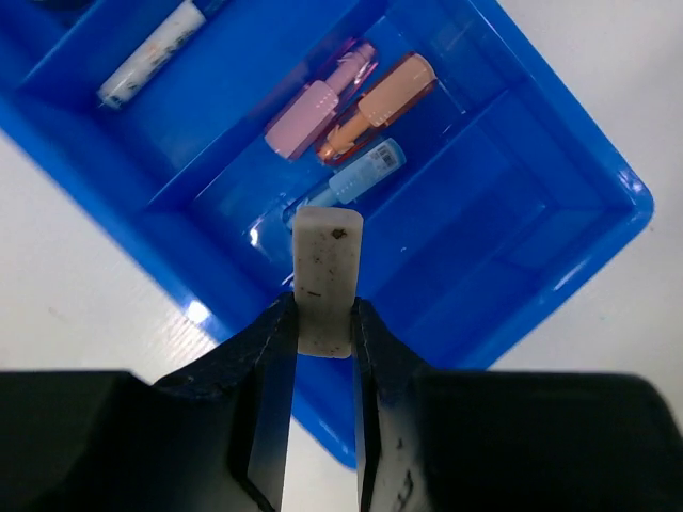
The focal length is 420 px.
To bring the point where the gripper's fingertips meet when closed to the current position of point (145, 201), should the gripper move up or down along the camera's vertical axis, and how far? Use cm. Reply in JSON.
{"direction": "up", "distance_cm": 4.9}

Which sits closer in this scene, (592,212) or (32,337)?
(592,212)

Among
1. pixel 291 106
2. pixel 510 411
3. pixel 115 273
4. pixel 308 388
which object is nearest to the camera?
pixel 510 411

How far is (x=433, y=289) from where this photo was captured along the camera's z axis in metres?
0.280

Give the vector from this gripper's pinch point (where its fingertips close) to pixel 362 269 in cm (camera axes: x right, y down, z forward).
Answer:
(2.0, -1.0, 12.7)

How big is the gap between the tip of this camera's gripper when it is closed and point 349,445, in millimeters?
95

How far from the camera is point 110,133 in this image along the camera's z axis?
256mm

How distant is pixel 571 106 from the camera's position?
188 mm

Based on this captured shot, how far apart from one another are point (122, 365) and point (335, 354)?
0.205 m

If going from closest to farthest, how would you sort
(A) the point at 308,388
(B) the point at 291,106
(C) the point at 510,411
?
(C) the point at 510,411, (A) the point at 308,388, (B) the point at 291,106

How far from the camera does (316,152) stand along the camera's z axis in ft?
0.844

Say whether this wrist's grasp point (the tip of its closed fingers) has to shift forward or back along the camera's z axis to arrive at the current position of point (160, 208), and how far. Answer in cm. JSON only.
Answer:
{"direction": "forward", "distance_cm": 7.7}

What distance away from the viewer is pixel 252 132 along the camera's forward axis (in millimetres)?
245

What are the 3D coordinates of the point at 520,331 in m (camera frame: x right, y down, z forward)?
(0.086, 0.035, 0.202)

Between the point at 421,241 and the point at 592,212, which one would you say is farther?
the point at 421,241

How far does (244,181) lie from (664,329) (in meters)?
0.307

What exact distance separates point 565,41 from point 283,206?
0.209m

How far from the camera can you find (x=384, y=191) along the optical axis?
0.267 m

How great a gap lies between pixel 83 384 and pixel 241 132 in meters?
0.214

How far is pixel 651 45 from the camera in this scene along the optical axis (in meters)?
0.267

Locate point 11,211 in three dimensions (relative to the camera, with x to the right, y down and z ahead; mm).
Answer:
(-213, -31, 267)

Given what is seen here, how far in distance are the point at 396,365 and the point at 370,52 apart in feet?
0.707

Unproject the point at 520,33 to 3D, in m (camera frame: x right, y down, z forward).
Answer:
(0.079, -0.099, 0.182)

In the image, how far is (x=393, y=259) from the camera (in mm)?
276

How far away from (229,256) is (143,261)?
8.1 centimetres

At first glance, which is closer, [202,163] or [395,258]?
[202,163]

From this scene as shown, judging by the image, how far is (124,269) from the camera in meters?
0.274
